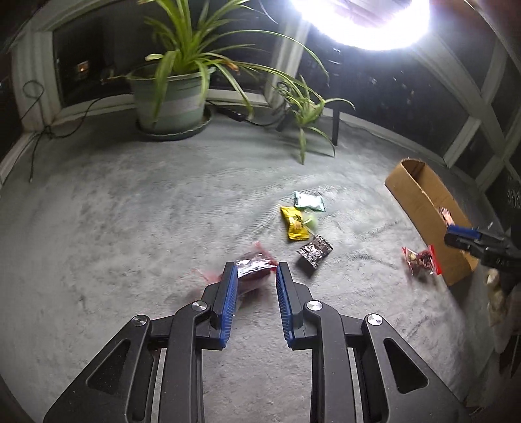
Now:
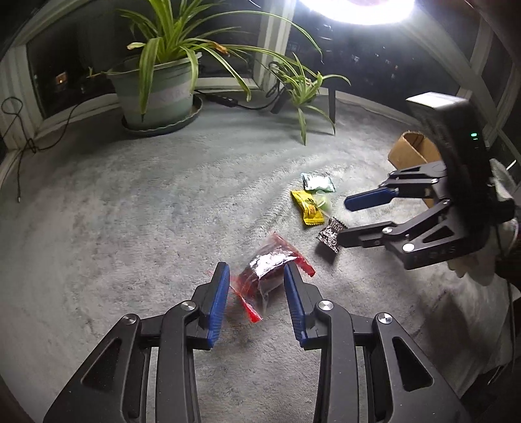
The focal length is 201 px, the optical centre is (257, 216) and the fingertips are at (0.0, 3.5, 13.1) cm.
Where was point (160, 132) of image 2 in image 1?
[170, 139]
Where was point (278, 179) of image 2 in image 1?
[271, 194]
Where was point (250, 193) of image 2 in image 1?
[243, 204]
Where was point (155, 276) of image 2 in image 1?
[147, 267]
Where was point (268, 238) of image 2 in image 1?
[252, 246]
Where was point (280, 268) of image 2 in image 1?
[257, 273]
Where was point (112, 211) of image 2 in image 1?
[117, 205]
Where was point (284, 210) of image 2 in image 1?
[272, 223]
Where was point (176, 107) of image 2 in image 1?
[187, 117]
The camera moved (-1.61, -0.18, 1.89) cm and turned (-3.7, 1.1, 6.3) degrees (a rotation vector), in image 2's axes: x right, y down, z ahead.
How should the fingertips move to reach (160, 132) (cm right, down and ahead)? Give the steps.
In image 1: (170, 139)
Lens distortion: too large to triangulate
Depth by eye ≈ 25.4 cm
Right of the camera ≈ -14.4 cm
Down from the camera ≈ -12.4 cm
From the fingertips = (right, down, depth) - fingertips = (-14.4, -12.4, 25.4) - (0.0, 3.5, 13.1) = (-14.4, -15.9, 12.3) cm
Between the fingers? no
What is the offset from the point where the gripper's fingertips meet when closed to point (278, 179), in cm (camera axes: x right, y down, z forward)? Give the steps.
In image 1: (271, 194)
Lens distortion: small
Corrected for the turn = (271, 194) rotated by (3.7, -1.1, -6.3) degrees = (264, 180)
Parallax in x = 264 - 278 = -14 px
Pixels from centre = 264 - 257 = 7 px
Depth = (focal length × move right - pixels from centre × move ahead) / parallax = (201 × (-1.61) - 7 × 1.89) / (-14) = (-323.61 - 13.23) / (-14) = -336.84 / (-14) = 24.1 cm
Right of the camera ≈ 2.6 cm
Down from the camera ≈ -4.6 cm
From the fingertips = (right, down, depth) - fingertips = (2.6, -4.6, 24.1) - (0.0, 3.5, 13.1) = (2.6, -8.1, 11.0) cm
Between the fingers? no
